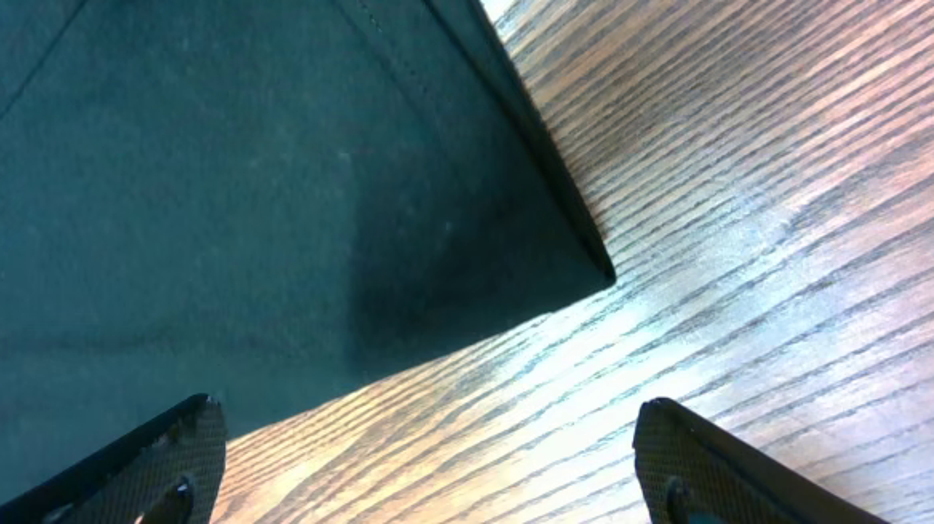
**How far ahead of your fingertips is the grey garment near column 250, row 213, counting only the way the gripper faces (cm)? Tell me briefly.**
7.4 cm ahead.

**how much do we translate the arm in the plane perpendicular to the gripper's axis to target the grey garment near column 250, row 213
(Unit: cm) Tell me briefly.**
Go 5.5 cm left and 1.2 cm up.

